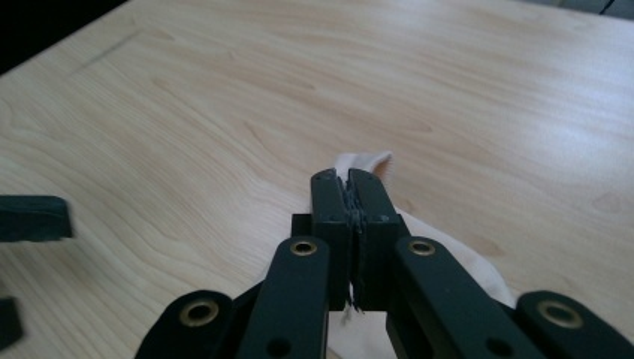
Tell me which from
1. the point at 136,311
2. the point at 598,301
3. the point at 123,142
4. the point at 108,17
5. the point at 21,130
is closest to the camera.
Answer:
the point at 598,301

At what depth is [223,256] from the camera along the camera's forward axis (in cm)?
18.8

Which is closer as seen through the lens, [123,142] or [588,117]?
[588,117]

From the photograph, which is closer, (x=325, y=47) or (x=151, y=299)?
(x=151, y=299)

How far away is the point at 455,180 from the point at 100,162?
25.3cm

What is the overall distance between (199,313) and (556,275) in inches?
6.85

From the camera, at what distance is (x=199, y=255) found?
19.1 centimetres

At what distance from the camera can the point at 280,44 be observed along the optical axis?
30.2 centimetres

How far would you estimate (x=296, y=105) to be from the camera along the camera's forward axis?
0.252 m

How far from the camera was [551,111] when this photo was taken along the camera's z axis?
0.701 feet

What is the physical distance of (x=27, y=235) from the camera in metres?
0.165

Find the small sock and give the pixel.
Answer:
(359,163)

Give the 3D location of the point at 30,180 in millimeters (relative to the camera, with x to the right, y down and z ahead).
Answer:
(-216, 0, 244)

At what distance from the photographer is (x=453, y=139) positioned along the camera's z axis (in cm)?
21.2

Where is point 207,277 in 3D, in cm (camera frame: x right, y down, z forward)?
(-6.1, 5.5, 18.2)

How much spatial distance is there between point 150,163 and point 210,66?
113mm

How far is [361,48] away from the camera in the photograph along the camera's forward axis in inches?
11.06

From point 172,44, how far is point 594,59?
363mm
